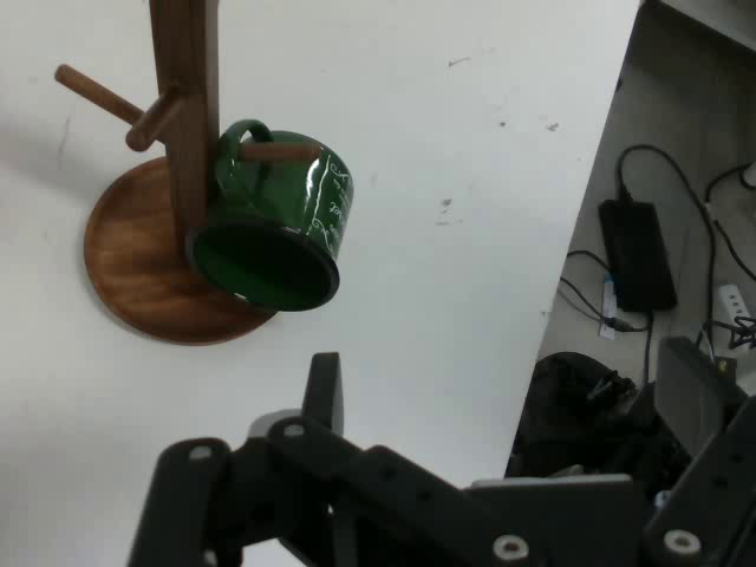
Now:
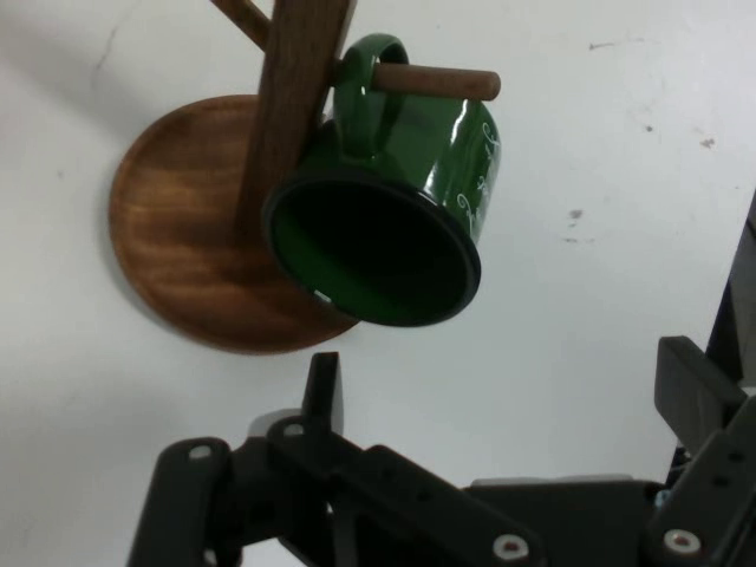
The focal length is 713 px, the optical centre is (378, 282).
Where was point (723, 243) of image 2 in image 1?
[568, 206]
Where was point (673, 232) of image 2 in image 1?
[527, 204]
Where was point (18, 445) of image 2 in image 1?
[47, 431]
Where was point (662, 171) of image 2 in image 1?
[515, 157]
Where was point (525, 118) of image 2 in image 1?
[399, 132]
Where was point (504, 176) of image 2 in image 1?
[387, 181]
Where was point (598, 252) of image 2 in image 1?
[466, 229]
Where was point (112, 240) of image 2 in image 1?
[90, 278]
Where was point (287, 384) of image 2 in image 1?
[233, 363]
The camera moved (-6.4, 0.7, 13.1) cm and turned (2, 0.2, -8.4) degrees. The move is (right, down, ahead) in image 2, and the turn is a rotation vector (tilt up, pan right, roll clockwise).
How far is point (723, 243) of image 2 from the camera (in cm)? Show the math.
In image 1: (568, 206)
Lens distortion: small
Corrected for the turn = (568, 206) rotated by (-2, -0.2, 8.4) degrees = (572, 259)
Disparity in x = 572 - 723 = -151 px
Pixels from centre = 572 - 378 = 194 px
Depth = (focal length * move right - pixels from centre * move ahead) / disparity = (713 * (-6.4) - 194 * 13.1) / (-151) = (-4563.2 - 2541.4) / (-151) = -7104.6 / (-151) = 47.1 cm
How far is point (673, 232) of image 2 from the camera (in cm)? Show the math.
In image 1: (527, 204)
Lens distortion: small
Corrected for the turn = (527, 204) rotated by (-2, -0.2, 8.4) degrees = (532, 251)
Disparity in x = 532 - 673 = -141 px
Pixels from centre = 532 - 378 = 154 px
Depth = (focal length * move right - pixels from centre * move ahead) / disparity = (713 * (-6.4) - 154 * 13.1) / (-141) = (-4563.2 - 2017.4) / (-141) = -6580.6 / (-141) = 46.7 cm
